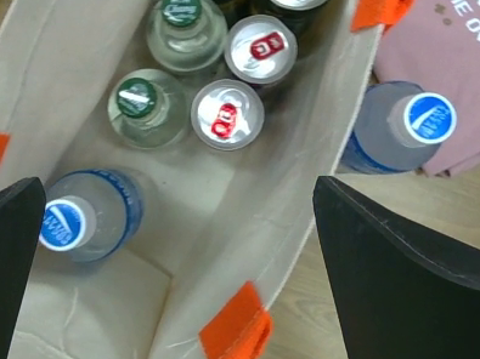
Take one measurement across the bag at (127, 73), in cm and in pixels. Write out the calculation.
Physical size ≈ 18.1 cm
Edges: (4, 23), (338, 158)
Size in pixels = √((338 - 4)² + (158 - 23)²) = 360 px
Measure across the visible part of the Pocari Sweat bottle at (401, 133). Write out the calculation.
Physical size ≈ 5.9 cm
Edges: (387, 172), (419, 86)
Size in pixels = √((419 - 387)² + (172 - 86)²) = 92 px
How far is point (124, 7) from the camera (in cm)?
31.3
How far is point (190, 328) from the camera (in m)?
0.256
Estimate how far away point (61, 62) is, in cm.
28.4
